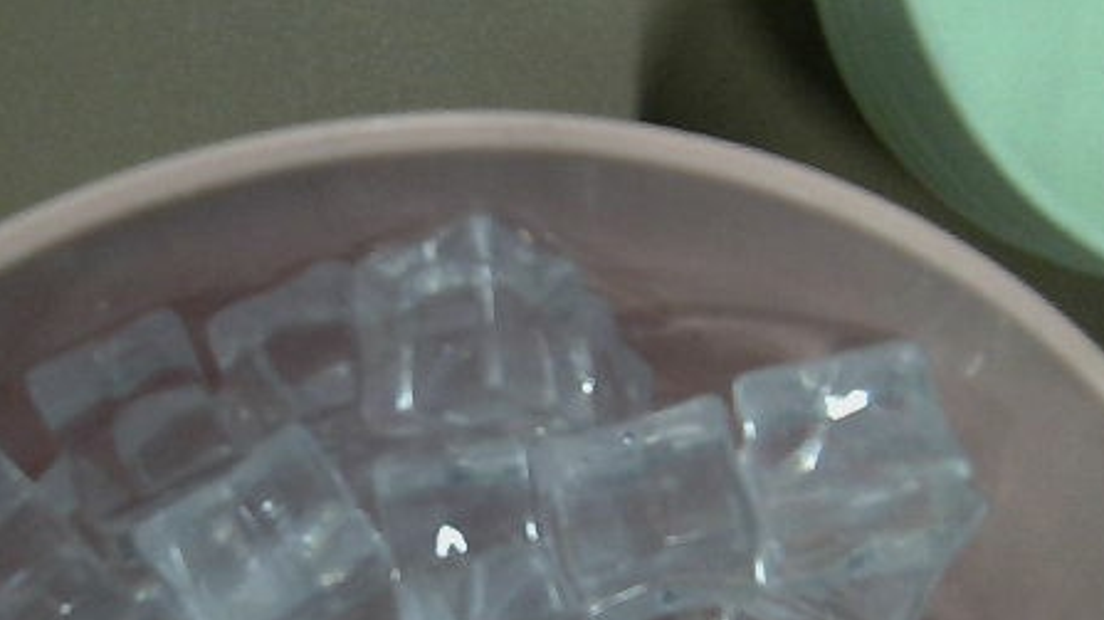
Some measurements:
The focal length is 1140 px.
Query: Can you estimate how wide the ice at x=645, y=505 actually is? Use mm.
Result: Something like 23 mm.
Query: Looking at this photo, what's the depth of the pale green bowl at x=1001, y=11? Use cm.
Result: The pale green bowl at x=1001, y=11 sits about 21.4 cm away.
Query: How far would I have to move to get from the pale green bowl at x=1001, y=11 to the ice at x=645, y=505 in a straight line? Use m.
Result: It's about 0.144 m.
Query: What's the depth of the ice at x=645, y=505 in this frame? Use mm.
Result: Estimated at 140 mm.
